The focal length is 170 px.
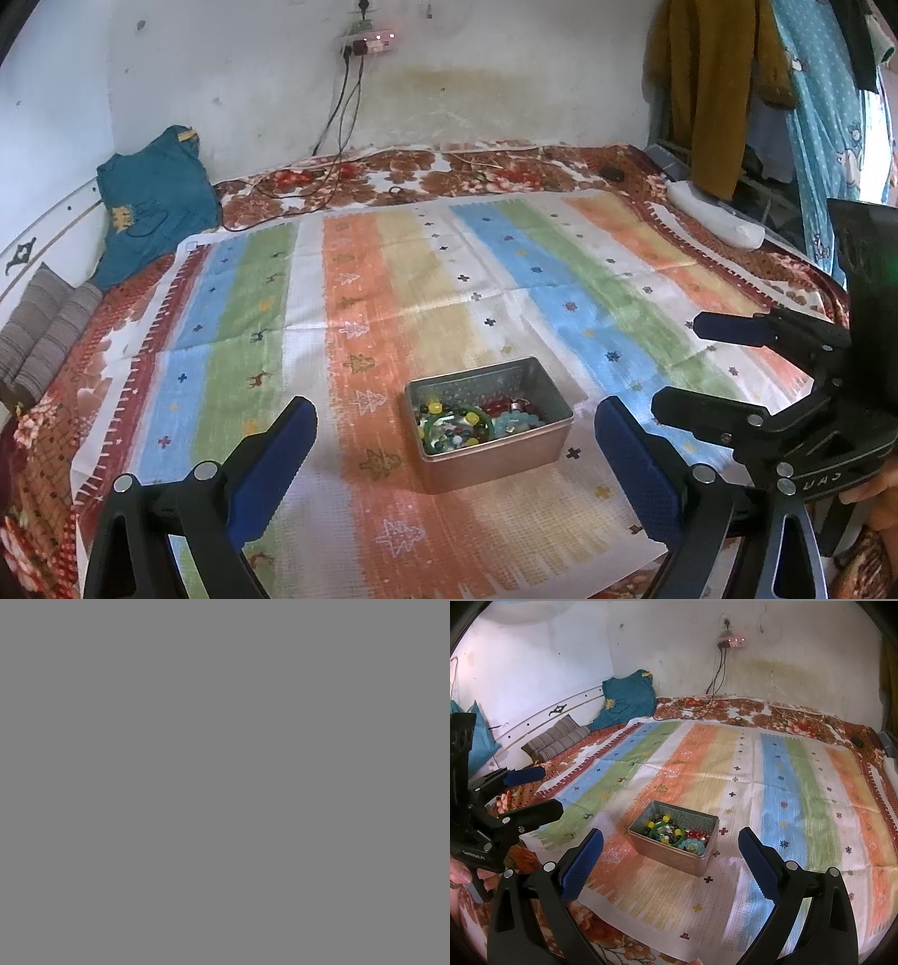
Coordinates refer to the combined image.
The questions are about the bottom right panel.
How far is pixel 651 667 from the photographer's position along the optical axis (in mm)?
1065

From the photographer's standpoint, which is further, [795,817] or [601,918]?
[795,817]

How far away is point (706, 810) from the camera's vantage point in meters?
0.39

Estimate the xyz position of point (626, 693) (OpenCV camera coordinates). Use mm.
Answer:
(-334, -644, 1072)

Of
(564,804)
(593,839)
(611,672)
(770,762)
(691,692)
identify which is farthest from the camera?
(611,672)

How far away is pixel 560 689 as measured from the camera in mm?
837

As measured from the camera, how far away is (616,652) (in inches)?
41.84

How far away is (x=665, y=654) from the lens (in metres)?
0.95

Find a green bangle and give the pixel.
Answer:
[674,834]

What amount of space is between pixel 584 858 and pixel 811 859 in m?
0.39

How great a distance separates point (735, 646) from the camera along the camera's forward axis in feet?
2.27

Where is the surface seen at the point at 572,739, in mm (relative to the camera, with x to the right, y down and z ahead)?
(-562, -249, 815)

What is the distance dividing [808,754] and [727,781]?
0.42 metres

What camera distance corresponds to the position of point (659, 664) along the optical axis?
1.02 metres

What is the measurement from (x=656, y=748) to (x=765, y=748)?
1.391ft

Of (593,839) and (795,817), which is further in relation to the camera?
(795,817)

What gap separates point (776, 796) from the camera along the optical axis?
390mm

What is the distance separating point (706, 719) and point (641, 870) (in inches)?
31.13
